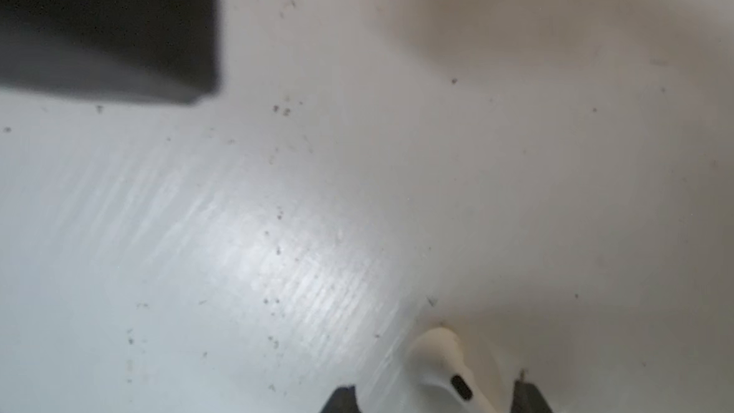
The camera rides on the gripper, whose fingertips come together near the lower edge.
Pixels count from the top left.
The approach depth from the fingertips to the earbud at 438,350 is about 1 in.
